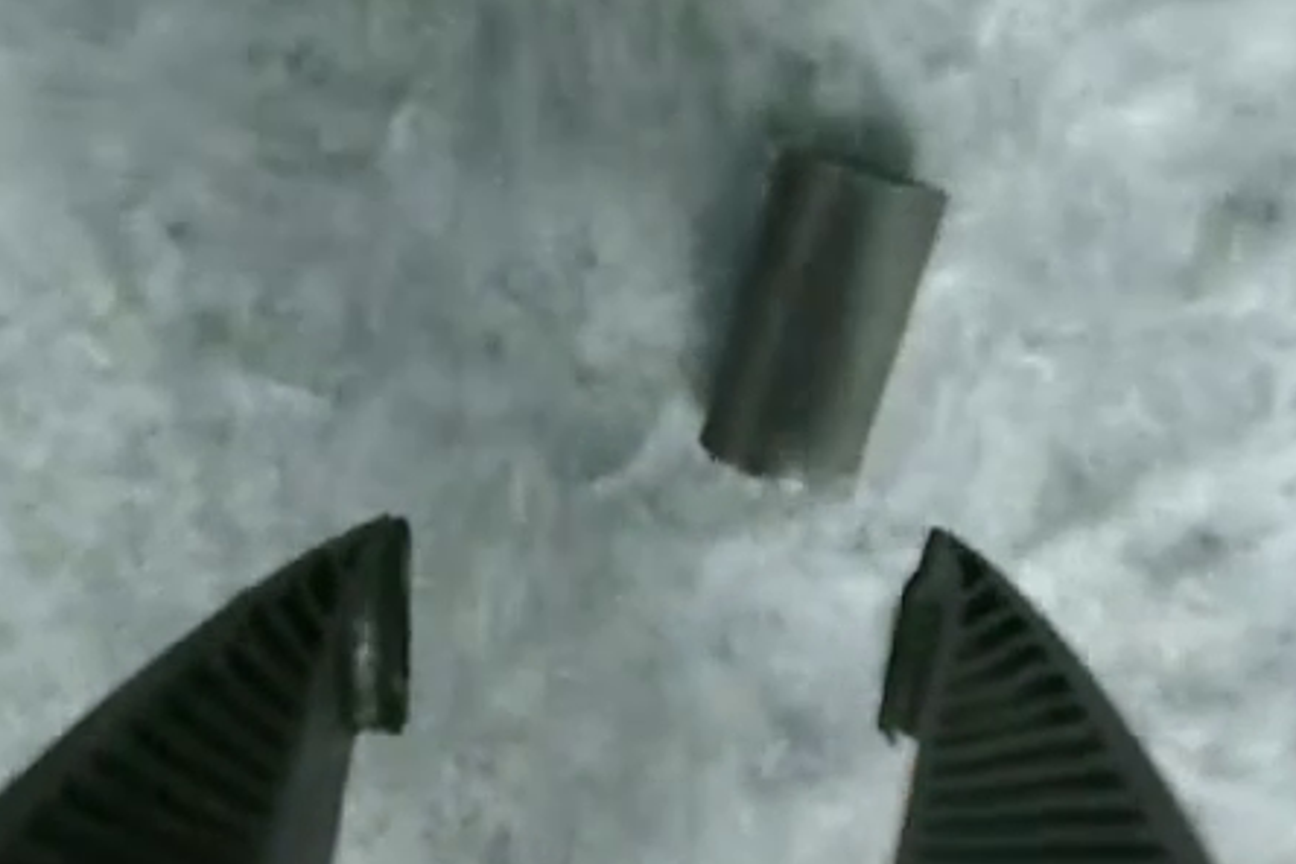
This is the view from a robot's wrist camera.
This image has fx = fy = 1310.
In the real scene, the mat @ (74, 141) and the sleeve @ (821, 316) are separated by 8.6cm, point to point.
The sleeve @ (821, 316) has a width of 1.8cm.
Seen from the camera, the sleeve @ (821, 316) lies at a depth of 13.6cm.
